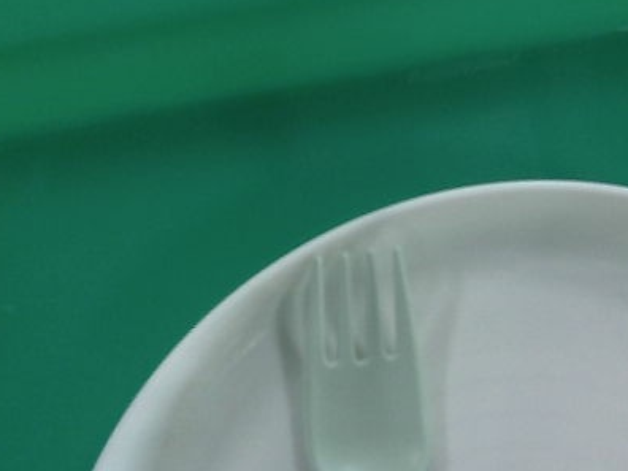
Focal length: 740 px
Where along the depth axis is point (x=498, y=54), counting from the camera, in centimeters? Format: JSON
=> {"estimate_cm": 15.7}
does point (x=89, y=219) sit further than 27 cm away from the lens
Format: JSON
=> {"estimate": false}
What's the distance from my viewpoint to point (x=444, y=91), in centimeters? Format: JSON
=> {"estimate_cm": 15.8}
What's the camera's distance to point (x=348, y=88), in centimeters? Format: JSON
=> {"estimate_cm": 15.8}
